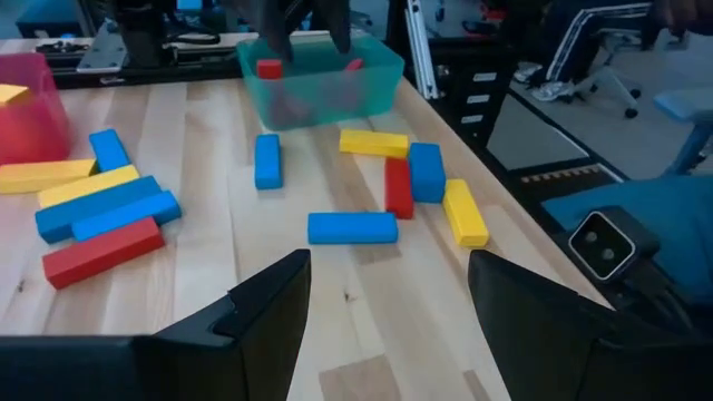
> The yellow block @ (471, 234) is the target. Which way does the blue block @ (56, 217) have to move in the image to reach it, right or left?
right
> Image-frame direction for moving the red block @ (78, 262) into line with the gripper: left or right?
right
